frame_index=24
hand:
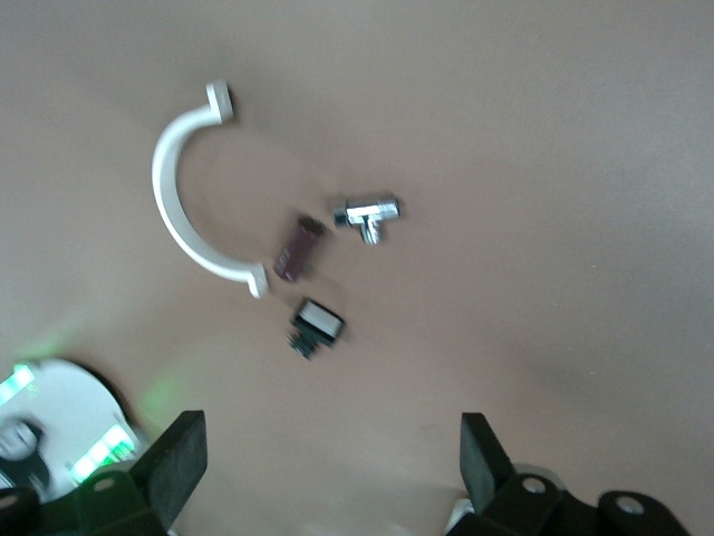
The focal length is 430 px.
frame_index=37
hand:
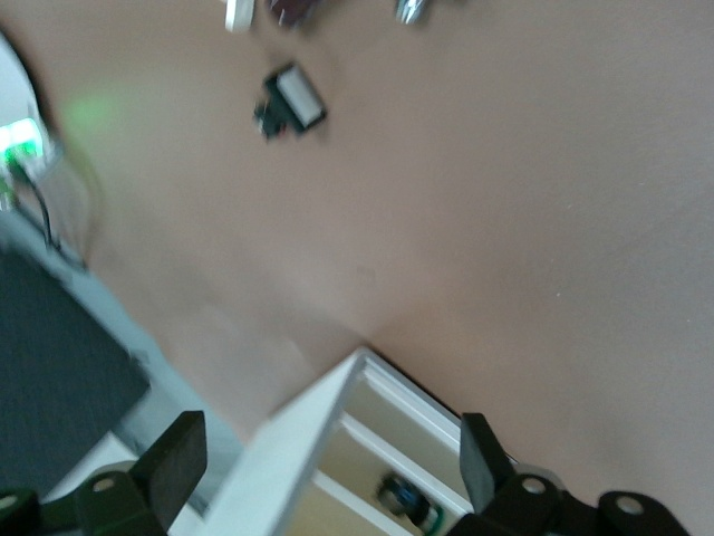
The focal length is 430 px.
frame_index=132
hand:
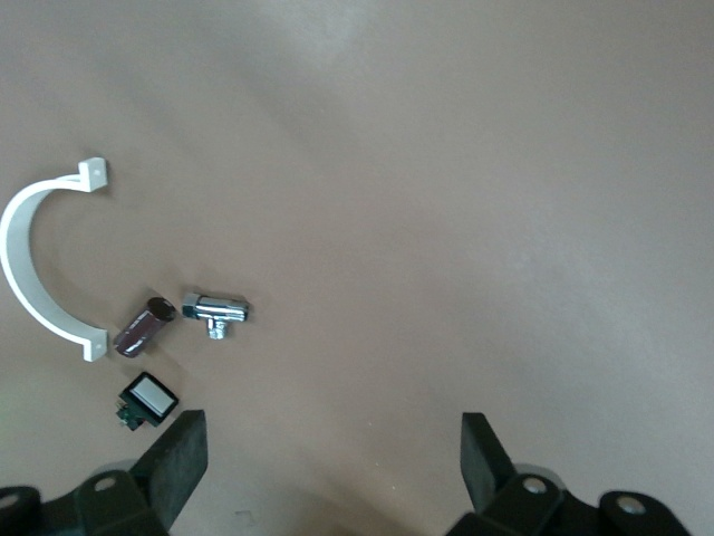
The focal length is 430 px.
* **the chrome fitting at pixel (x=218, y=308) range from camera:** 40 centimeters
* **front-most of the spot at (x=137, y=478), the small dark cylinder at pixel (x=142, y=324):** the spot at (x=137, y=478)
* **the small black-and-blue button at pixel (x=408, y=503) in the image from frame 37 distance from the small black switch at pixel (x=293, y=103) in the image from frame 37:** 43 centimeters
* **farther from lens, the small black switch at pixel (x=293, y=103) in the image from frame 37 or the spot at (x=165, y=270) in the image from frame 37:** the spot at (x=165, y=270) in the image from frame 37
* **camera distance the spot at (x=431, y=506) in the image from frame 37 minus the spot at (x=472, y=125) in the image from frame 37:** 17 centimeters
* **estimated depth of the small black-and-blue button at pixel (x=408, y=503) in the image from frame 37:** 49 centimeters
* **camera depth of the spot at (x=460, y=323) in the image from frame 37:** 44 centimeters
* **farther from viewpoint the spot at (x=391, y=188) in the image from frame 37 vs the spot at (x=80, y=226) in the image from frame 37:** the spot at (x=80, y=226) in the image from frame 37
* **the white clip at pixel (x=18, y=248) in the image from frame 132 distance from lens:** 41 centimeters
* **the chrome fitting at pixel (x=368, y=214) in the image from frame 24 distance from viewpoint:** 38 centimeters
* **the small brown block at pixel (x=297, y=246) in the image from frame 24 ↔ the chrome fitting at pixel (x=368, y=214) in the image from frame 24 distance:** 8 centimeters
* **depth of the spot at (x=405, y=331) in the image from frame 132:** 41 centimeters
